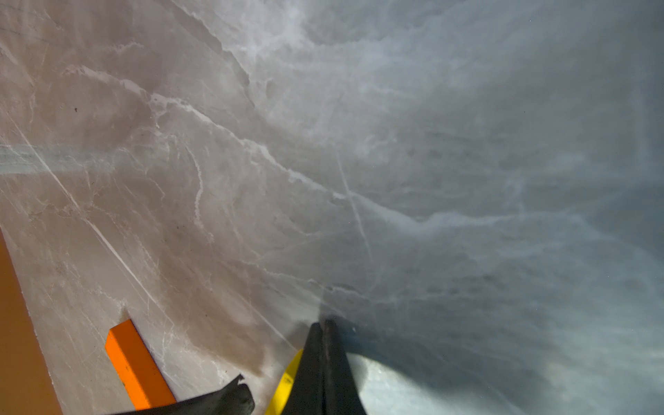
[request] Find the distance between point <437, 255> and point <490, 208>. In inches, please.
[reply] 0.8in
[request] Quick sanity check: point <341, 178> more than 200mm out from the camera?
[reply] no
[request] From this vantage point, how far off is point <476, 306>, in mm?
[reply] 70mm
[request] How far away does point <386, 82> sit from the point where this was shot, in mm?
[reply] 72mm
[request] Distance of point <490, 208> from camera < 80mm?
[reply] yes
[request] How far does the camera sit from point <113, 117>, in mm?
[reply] 155mm
